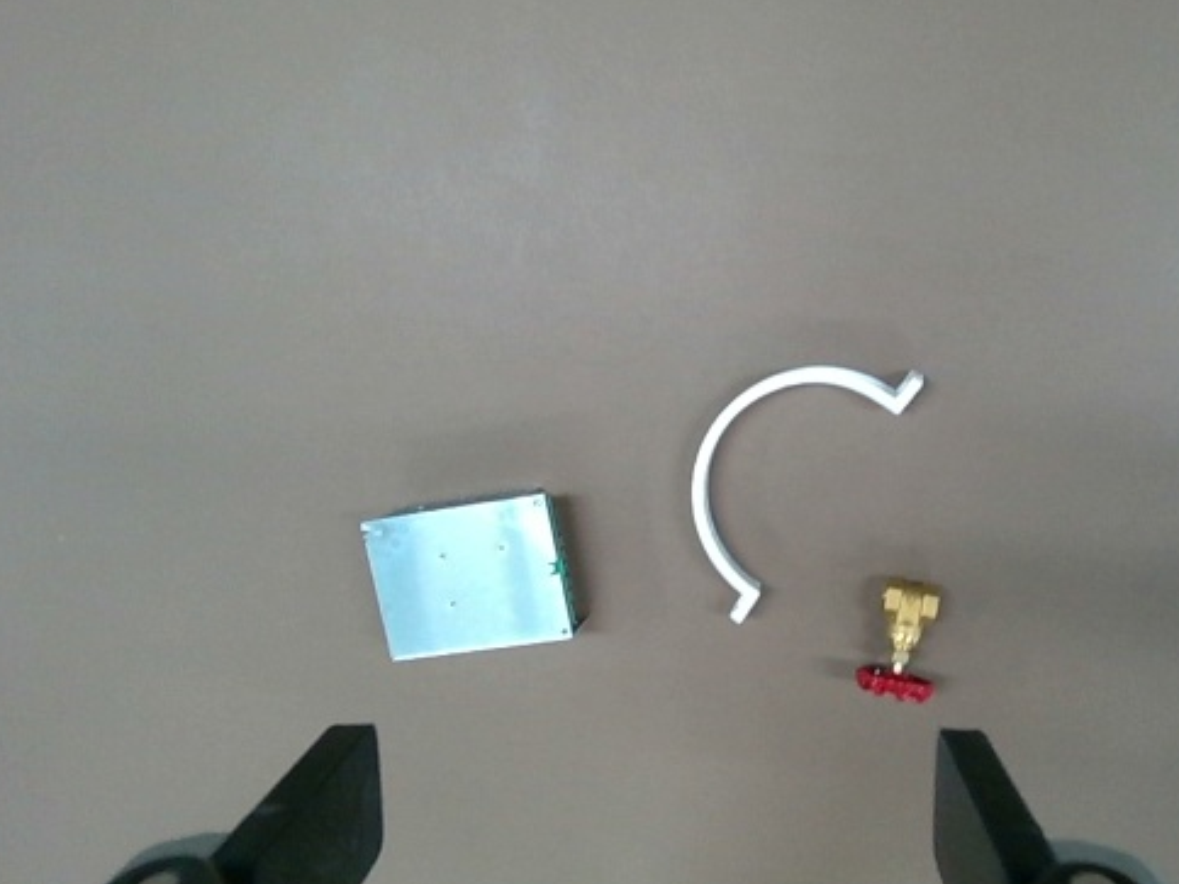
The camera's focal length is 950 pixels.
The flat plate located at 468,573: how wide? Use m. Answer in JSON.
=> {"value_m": 0.134}
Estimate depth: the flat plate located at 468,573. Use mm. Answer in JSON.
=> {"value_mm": 625}
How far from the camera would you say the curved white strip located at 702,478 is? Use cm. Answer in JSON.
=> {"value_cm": 61.9}
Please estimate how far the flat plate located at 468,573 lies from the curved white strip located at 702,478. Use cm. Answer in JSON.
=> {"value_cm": 16.8}
